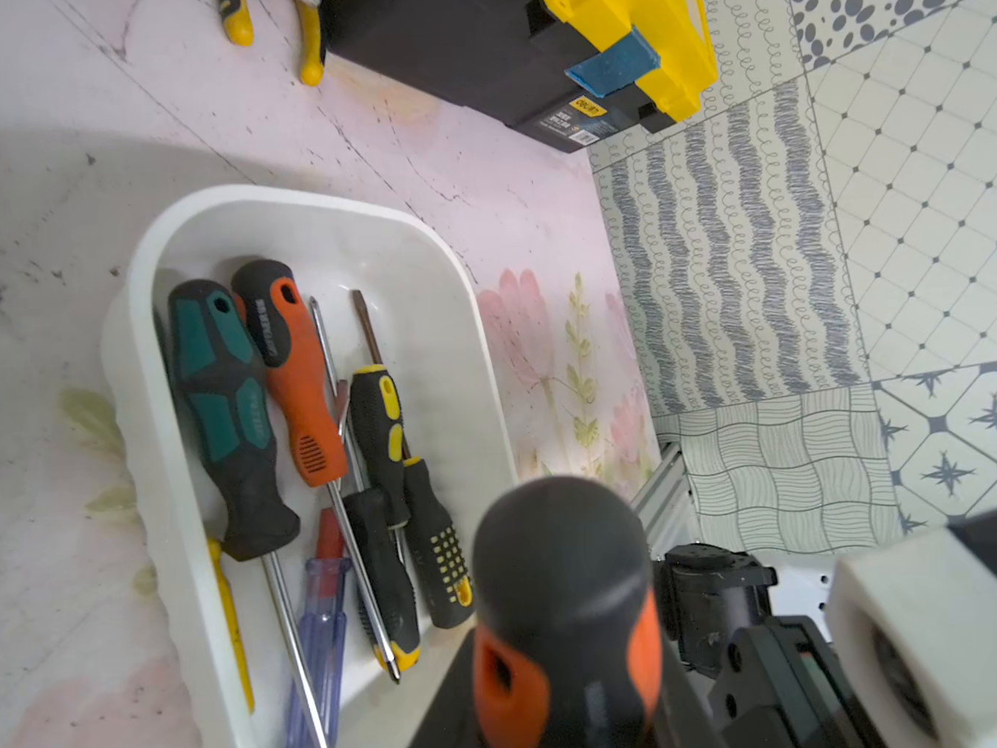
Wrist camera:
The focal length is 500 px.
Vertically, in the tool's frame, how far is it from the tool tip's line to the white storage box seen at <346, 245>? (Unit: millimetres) The white storage box seen at <346, 245> is 25 mm up.
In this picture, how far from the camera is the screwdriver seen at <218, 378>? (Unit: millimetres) I'd estimate 197 mm.
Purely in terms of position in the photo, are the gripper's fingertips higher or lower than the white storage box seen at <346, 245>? The gripper's fingertips are lower in the photo.
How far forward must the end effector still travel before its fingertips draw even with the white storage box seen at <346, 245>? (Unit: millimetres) 199 mm along the approach axis.
